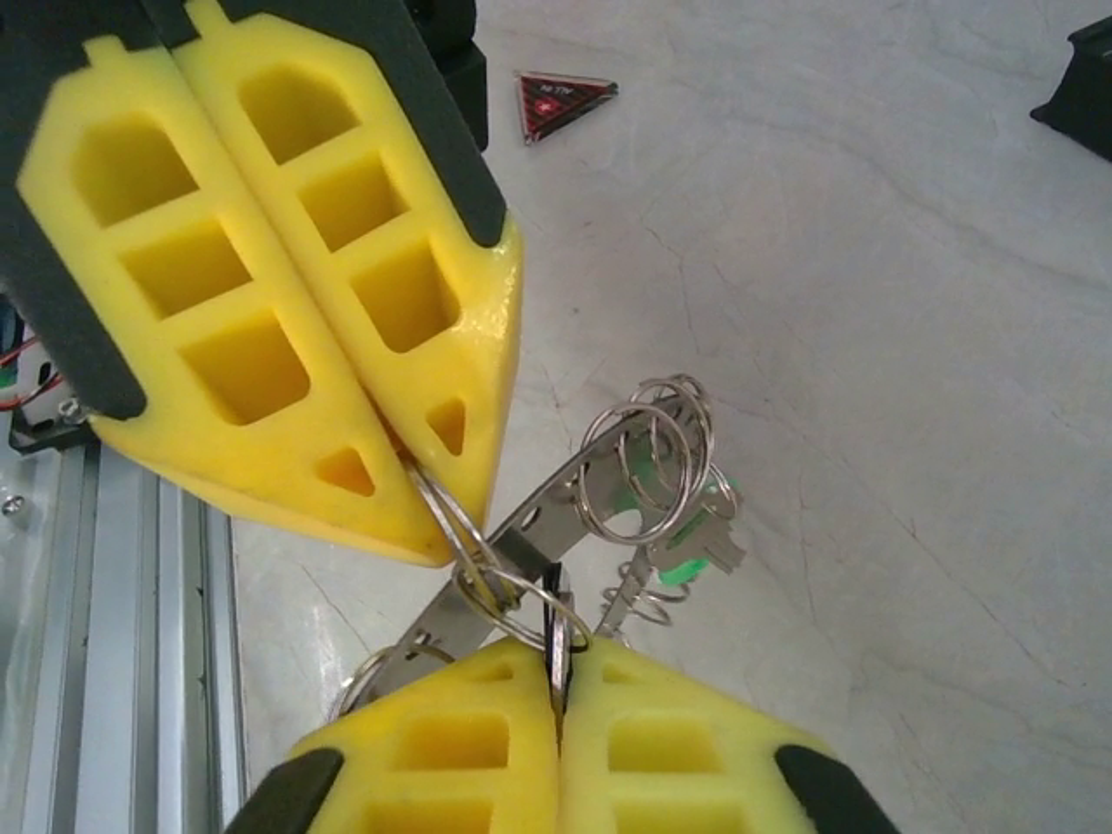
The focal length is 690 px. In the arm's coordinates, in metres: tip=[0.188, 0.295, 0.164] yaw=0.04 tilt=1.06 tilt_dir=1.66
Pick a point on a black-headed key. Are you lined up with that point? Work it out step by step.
Black-headed key: pixel (556, 629)
Spot straight below the gripper: (605, 793)
Offset right in the image ≈ 0.001 m
Offset up in the image ≈ 0.003 m
Image right, in the arm's axes = (cos(yaw), sin(yaw)) = (cos(0.04), sin(0.04)) = (0.999, 0.040)
Image up, in the arm's axes = (-sin(yaw), cos(yaw)) = (-0.040, 0.999)
Move = offset right · image right + offset up · image up = 0.001 · (0.999, 0.040) + 0.003 · (-0.040, 0.999) = (0.001, 0.003) m
Goal = tip + move = (0.188, 0.295) + (0.001, 0.003) = (0.189, 0.298) m
Distance to move = √(0.001² + 0.003²) = 0.003 m
Lined up (within 0.02 m)? 0.003 < 0.02, so yes
